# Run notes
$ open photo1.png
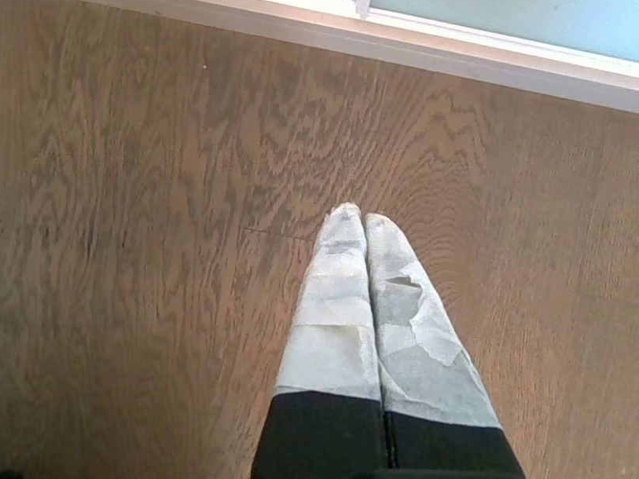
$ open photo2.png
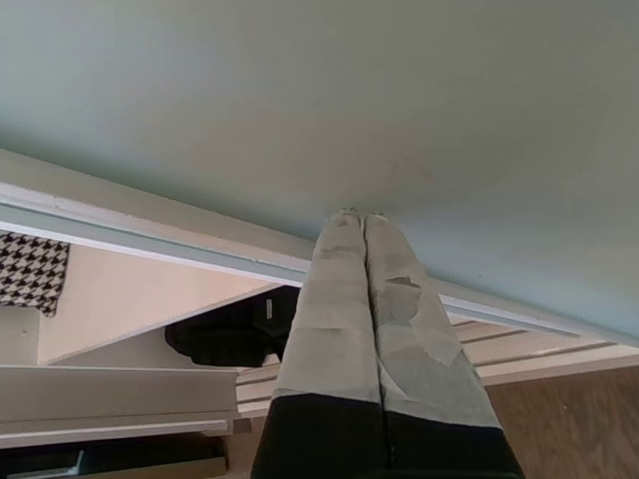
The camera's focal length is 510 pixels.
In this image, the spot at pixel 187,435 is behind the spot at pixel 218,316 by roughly 19.7 cm.
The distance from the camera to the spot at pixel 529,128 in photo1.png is 61.8 cm.
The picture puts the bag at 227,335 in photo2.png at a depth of 106.1 cm.
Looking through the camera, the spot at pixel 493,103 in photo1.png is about 61.6 cm away.
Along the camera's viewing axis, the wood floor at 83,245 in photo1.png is 58.8 cm out.
